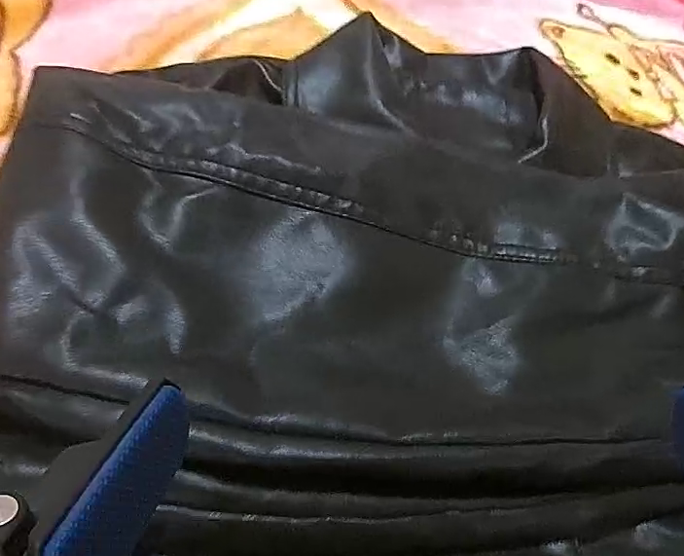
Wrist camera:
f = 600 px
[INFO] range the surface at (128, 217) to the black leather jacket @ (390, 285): 0.102 metres
